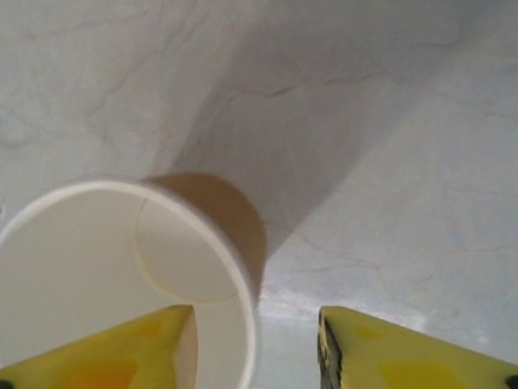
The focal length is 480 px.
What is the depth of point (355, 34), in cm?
20.3
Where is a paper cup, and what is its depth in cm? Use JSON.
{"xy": [153, 234], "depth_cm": 23.2}
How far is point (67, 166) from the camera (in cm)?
23.7
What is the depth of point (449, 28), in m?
0.195
